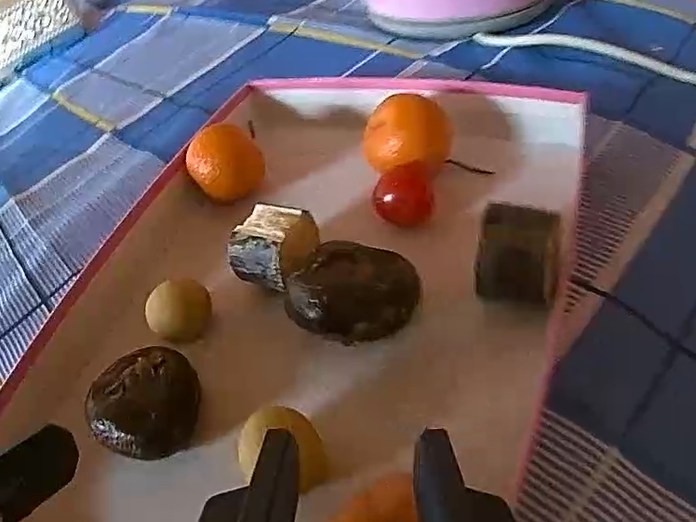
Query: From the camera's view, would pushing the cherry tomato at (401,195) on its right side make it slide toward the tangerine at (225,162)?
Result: yes
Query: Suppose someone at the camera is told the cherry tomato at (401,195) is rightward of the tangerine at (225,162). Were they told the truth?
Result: yes
